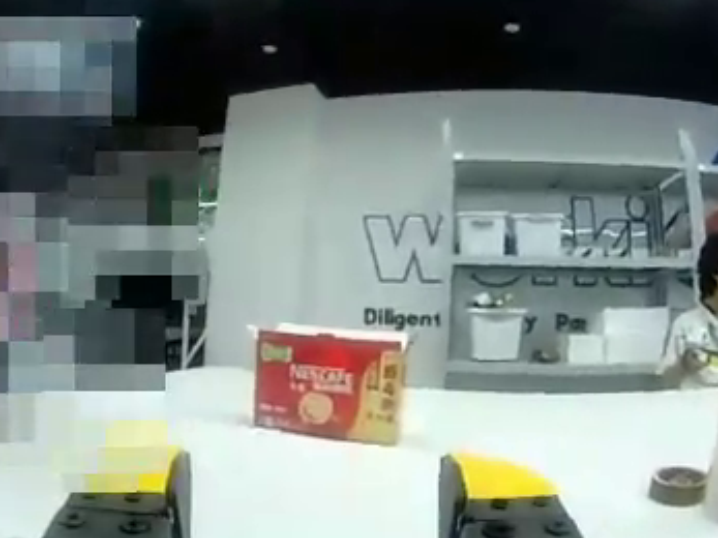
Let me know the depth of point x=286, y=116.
Around 3.08 meters.
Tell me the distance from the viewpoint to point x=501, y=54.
Its depth is about 2.64 meters.
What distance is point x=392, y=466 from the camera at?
Close to 0.57 meters.
